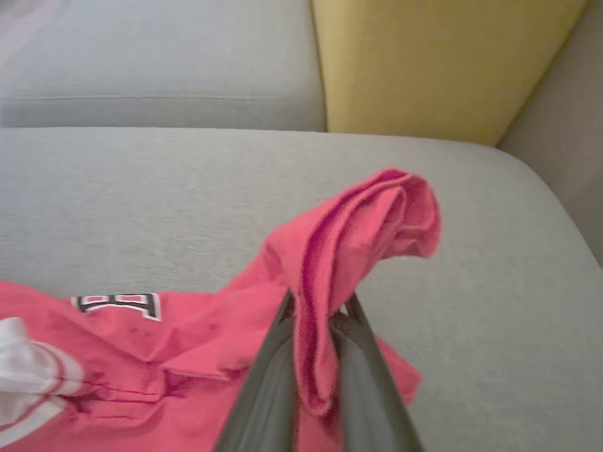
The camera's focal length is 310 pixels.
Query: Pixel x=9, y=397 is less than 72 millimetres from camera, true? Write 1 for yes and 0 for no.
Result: 0
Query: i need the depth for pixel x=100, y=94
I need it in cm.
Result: around 50.3 centimetres
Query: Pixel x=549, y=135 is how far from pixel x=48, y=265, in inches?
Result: around 23.7 inches
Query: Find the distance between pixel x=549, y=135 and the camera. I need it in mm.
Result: around 420 millimetres
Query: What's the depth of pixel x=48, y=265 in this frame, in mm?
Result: around 264 millimetres
